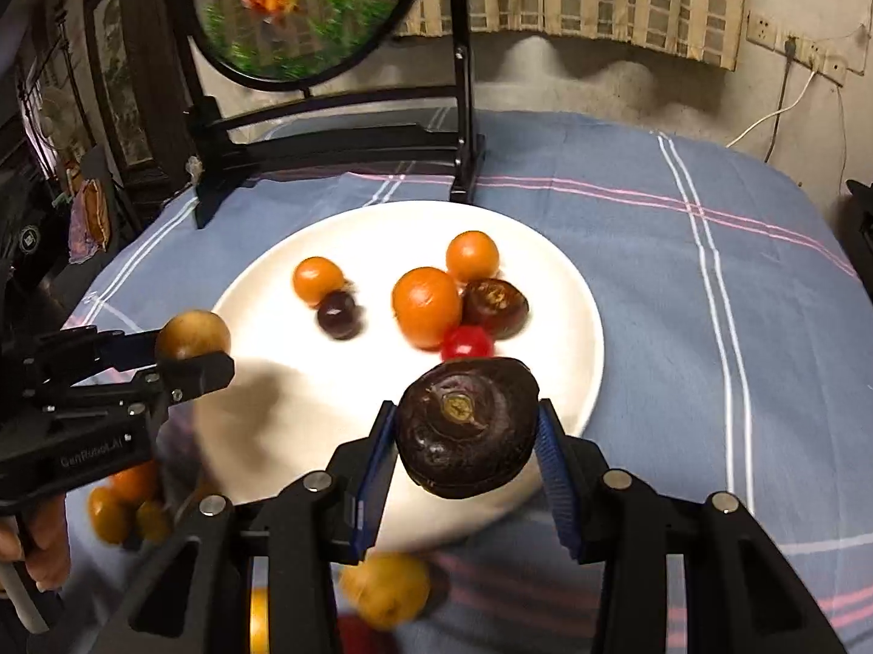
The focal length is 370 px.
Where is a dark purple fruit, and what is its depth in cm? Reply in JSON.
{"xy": [337, 315], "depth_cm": 22.5}
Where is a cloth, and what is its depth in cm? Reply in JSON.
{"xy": [725, 290], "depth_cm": 23.3}
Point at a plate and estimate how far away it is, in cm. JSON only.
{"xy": [303, 394], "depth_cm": 21.2}
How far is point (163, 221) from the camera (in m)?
0.379
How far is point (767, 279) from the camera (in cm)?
23.3
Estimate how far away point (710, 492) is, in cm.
15.0
